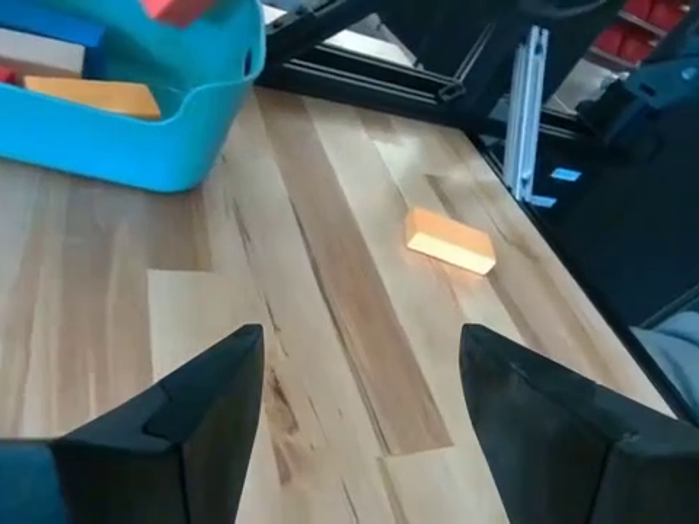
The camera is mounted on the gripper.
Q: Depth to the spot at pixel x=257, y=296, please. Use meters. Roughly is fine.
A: 0.23 m
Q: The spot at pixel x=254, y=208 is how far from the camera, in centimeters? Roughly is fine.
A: 28 cm
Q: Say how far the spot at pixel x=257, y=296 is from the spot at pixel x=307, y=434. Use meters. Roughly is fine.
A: 0.07 m
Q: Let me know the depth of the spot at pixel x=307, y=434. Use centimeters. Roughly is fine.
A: 20 cm
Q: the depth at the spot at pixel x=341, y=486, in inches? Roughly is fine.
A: 7 in
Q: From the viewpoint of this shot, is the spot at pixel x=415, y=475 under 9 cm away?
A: no
